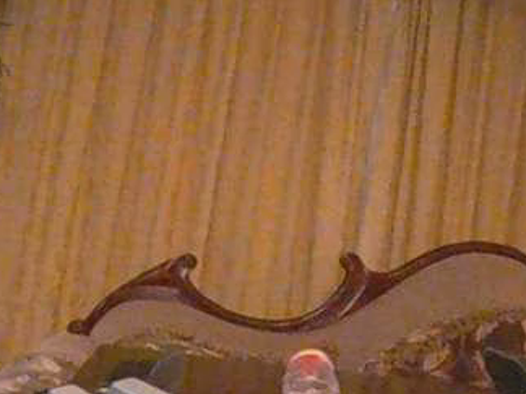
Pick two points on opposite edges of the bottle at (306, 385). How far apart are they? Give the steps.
Actual size ≈ 7.0 cm
Endpoints: (281, 385), (340, 385)
Apparent size = 340 - 281 = 59 px
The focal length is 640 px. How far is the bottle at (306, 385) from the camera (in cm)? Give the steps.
Depth = focal length · actual size / apparent size = 640 · 7.0 / 59 = 75.9 cm
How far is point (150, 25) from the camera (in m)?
2.627
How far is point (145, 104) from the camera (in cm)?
262.1
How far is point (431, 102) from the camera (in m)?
2.842
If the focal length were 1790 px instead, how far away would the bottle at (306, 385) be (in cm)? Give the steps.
Depth = focal length · actual size / apparent size = 1790 · 7.0 / 59 = 212.4 cm
